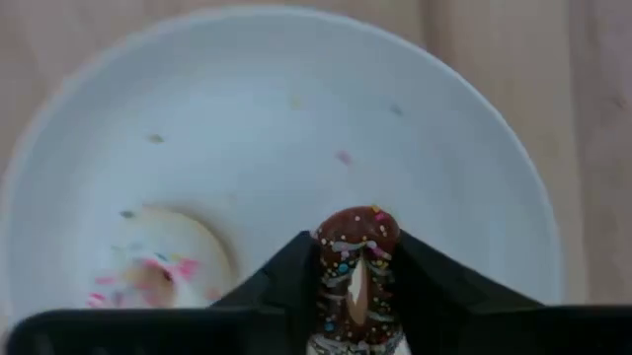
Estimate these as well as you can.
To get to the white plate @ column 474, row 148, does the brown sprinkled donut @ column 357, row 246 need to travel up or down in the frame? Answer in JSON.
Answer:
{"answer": "up"}
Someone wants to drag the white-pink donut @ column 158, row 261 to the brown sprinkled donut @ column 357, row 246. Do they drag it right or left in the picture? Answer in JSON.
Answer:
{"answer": "right"}
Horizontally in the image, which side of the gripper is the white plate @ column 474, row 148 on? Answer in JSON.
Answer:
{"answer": "right"}
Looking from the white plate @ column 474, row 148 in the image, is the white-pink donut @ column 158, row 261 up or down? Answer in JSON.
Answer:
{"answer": "down"}
